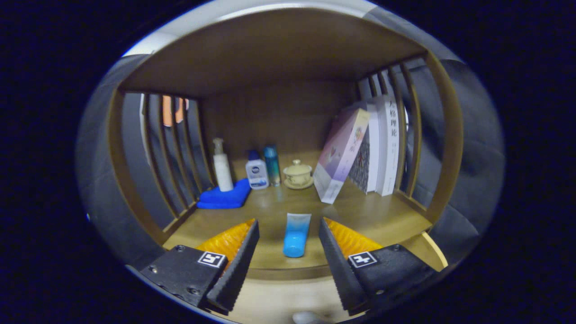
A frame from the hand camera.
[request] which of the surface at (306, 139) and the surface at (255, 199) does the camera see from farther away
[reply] The surface at (306, 139).
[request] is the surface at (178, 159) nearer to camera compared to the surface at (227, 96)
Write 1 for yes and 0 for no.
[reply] 1
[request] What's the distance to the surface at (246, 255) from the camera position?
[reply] ~8.4 cm.
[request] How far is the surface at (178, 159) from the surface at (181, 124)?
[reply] ~10.7 cm.
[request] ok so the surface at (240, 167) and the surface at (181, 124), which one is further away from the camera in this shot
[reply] The surface at (240, 167).
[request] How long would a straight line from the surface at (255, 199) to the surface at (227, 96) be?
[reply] ~37.4 cm.
